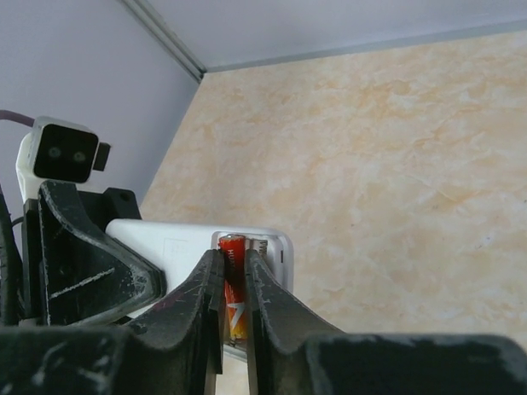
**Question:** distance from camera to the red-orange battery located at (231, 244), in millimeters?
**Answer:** The red-orange battery located at (231, 244) sits about 144 mm away.

